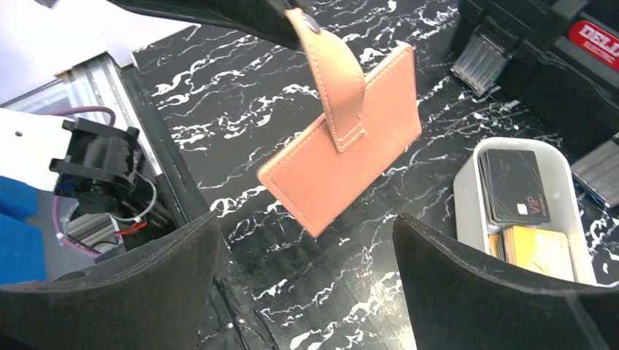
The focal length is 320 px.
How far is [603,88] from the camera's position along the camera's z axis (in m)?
0.357

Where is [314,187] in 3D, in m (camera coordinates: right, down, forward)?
(0.002, 0.005, 0.174)

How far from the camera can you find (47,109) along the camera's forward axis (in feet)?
1.761

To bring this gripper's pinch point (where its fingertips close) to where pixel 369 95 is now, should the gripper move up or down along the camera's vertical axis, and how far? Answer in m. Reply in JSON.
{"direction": "up", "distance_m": 0.062}

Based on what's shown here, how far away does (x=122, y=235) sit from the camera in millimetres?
421

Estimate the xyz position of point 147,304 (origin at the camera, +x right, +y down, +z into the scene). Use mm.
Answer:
(-41, 32, 80)

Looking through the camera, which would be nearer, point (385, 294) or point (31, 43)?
point (385, 294)

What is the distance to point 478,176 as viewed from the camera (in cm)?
35.2

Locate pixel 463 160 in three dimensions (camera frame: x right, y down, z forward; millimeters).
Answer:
(219, -26, 450)

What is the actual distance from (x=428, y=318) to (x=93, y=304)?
9.4 cm

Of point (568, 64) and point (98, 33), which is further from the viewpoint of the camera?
point (98, 33)

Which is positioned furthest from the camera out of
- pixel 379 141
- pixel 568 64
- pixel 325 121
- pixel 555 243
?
pixel 568 64

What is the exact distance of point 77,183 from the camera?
0.316 m

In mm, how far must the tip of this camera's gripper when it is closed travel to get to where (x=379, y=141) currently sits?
71

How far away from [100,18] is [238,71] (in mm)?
243

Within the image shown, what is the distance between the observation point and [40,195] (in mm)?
456

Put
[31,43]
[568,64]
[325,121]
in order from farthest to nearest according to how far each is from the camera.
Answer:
[31,43] > [568,64] > [325,121]

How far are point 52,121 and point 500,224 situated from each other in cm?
48.2

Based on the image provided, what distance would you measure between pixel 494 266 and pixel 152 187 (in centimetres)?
43.9

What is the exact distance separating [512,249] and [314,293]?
8.83 inches

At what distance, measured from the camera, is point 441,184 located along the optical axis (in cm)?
43.5

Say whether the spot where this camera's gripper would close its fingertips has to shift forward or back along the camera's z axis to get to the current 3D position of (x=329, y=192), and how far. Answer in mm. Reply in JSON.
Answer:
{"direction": "forward", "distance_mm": 35}

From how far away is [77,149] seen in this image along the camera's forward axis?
12.43 inches

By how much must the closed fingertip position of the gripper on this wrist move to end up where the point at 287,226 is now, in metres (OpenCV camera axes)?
(-0.027, 0.045, 0.271)

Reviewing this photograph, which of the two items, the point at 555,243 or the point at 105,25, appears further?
the point at 105,25

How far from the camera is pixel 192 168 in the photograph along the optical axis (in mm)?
469

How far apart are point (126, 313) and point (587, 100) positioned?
0.501 meters
